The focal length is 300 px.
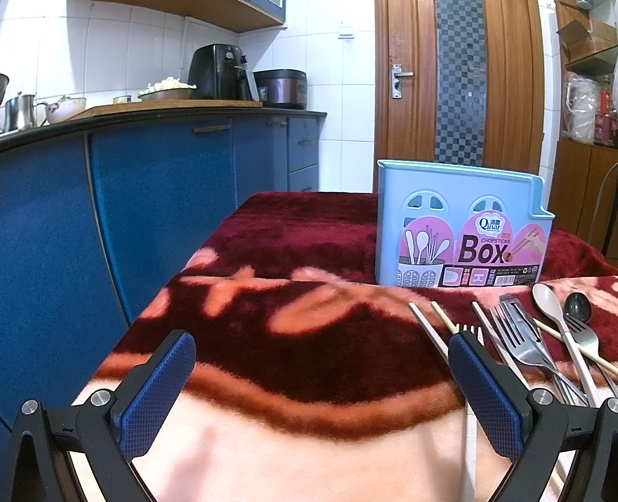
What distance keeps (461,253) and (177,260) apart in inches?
25.50

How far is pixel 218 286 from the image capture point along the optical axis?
0.26 meters

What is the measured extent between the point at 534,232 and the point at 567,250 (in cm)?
15.5

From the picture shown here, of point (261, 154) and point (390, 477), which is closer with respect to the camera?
point (390, 477)

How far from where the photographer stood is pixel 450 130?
126.3 cm

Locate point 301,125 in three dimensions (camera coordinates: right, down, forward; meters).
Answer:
(-0.037, -0.565, 1.270)

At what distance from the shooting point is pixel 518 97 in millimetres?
1047

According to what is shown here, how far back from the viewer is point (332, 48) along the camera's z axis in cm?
128.8

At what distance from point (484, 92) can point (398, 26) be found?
0.53 m

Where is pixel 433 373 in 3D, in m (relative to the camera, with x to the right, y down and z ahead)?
(0.076, 0.076, 0.163)

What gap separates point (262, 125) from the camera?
961 millimetres

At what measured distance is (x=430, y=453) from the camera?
0.373 ft

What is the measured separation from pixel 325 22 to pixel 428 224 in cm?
153.1

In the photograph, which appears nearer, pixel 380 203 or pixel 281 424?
pixel 281 424

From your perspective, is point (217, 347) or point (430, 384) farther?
point (217, 347)

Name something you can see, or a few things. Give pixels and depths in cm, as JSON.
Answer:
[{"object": "red-and-peach blanket", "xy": [282, 311], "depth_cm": 22.9}]

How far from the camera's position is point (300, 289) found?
0.26m

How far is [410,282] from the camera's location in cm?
26.8
